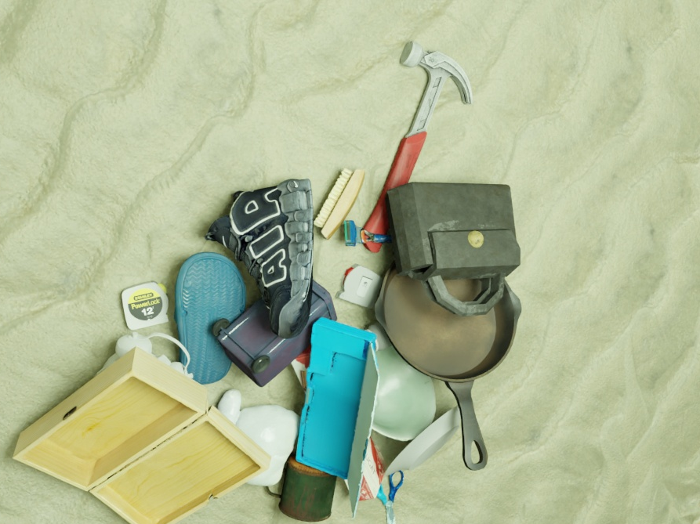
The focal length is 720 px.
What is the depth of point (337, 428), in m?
0.987
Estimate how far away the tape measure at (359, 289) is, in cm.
112.9
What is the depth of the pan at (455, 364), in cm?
110.4
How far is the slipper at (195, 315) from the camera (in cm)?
104.9
